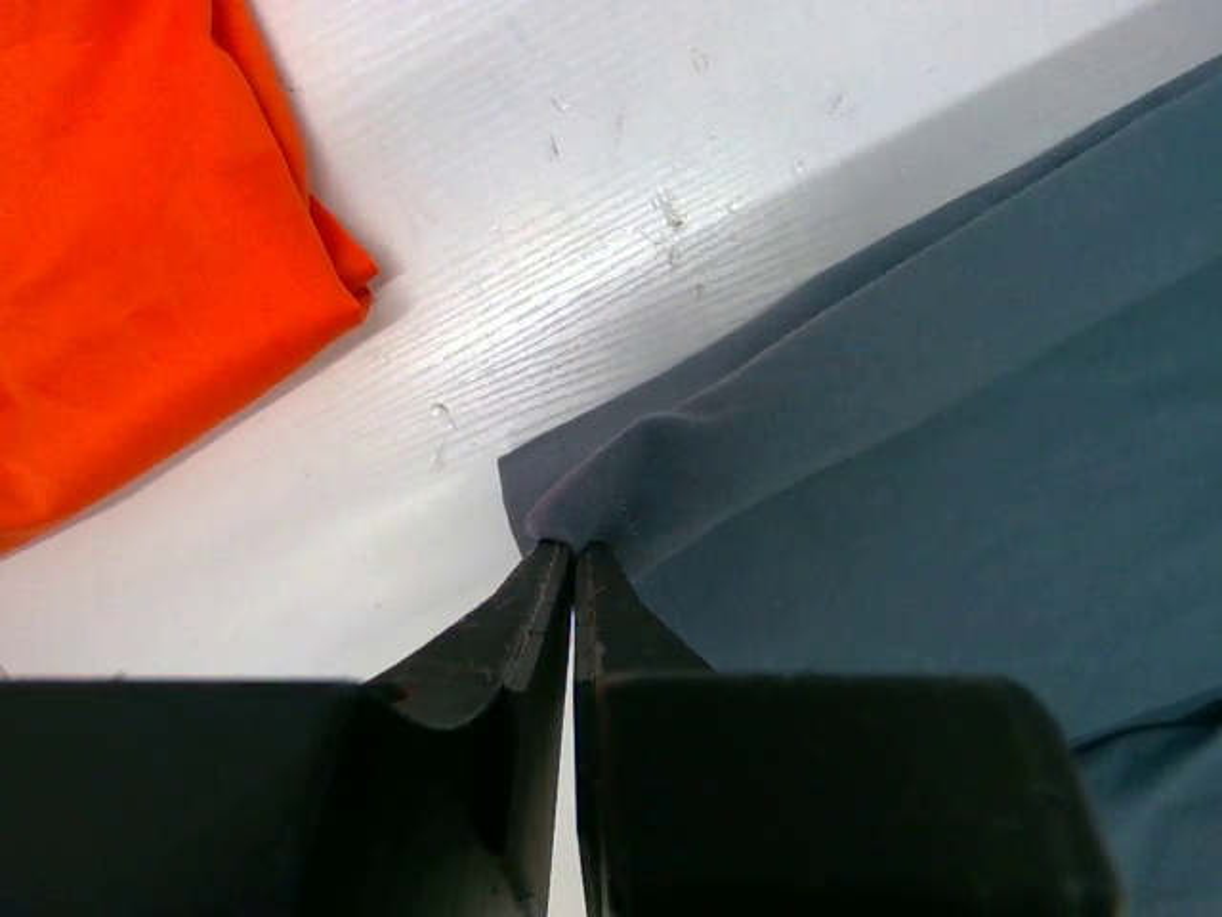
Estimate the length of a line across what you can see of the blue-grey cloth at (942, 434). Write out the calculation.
Real size ≈ 18.2 cm
Endpoints: (848, 261), (1105, 735)
Apparent size = √((1105 − 848)² + (735 − 261)²) = 539 px
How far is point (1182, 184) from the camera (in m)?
0.198
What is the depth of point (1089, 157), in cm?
19.3
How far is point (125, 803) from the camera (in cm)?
3.1
